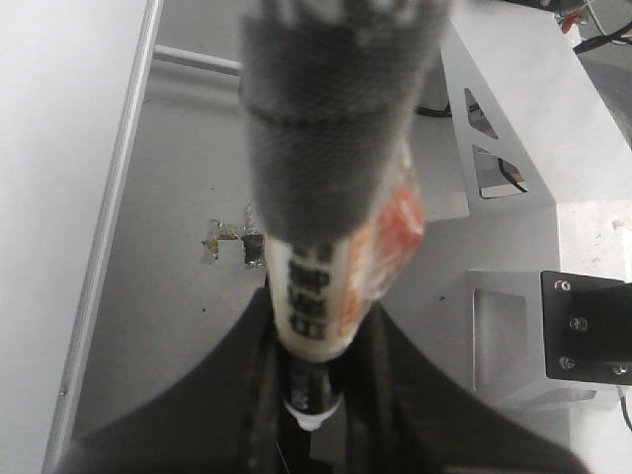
**What depth does the camera see pixel (198, 97) at?**
46.8 inches

**Which one is less deep in the scene, pixel (301, 291) or pixel (563, 258)?**
pixel (301, 291)

**How far is it from pixel (463, 67) over to pixel (198, 97)?**
35.1 inches

